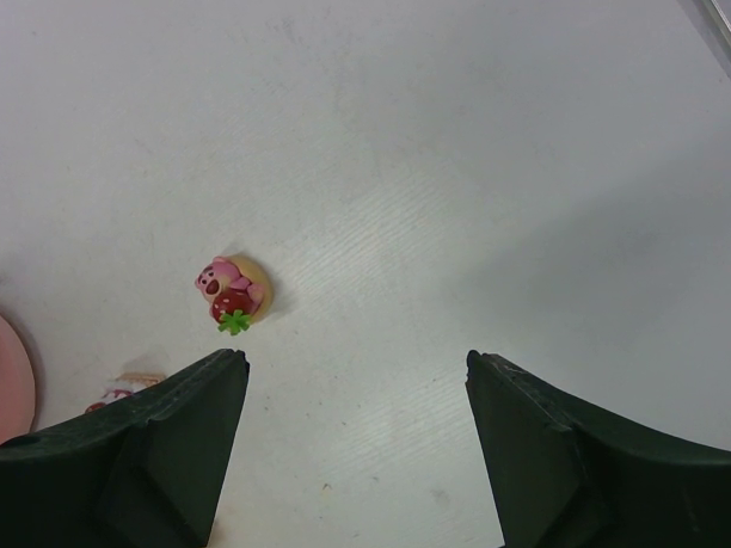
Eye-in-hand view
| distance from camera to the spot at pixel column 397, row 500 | 396 millimeters |
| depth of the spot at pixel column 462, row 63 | 351 millimeters |
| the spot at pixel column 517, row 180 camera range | 350 millimeters |
